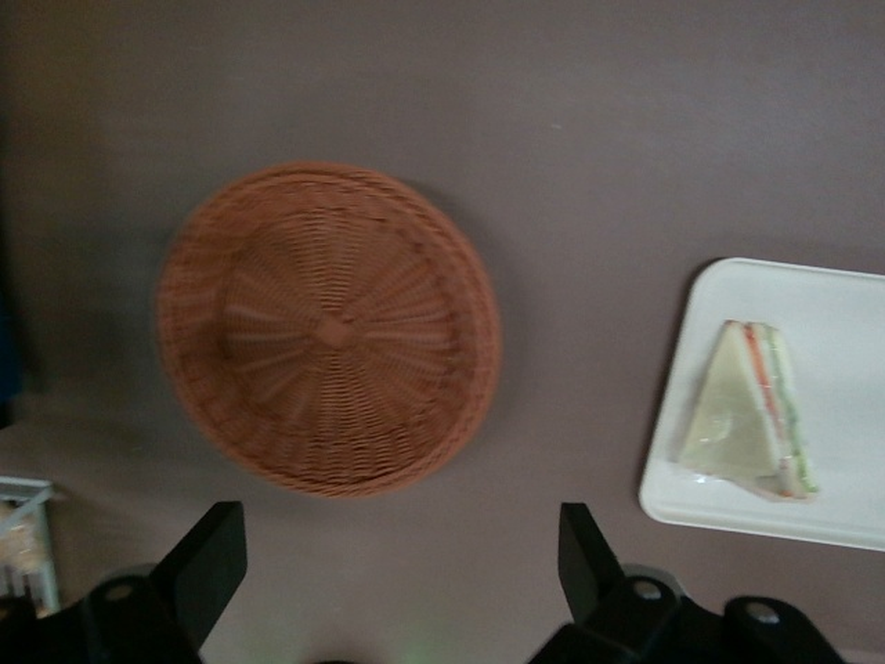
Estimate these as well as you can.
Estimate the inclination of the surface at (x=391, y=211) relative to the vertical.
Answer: ~31 deg
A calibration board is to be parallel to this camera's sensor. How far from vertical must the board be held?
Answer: ~73 deg
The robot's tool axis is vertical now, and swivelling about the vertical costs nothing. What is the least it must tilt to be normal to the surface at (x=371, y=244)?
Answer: ~1 deg
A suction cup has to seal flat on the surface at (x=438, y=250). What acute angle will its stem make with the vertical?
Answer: ~57 deg
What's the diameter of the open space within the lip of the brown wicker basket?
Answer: ~27.5 cm
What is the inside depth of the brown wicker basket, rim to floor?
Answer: ~4.4 cm
